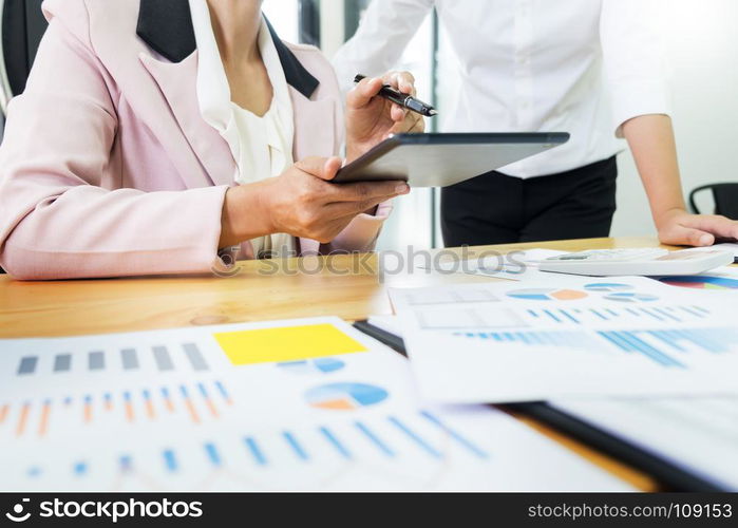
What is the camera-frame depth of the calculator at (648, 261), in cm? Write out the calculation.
Opposite edges: (538, 264), (732, 261)
Real size parallel to the image plane ≈ 20.5 cm
Apparent size = √((732 - 538)² + (264 - 261)²) = 194 px
Focal length ≈ 570 px
Distance from the camera = focal length × real size / apparent size = 570 × 20.5 / 194 = 60.2 cm
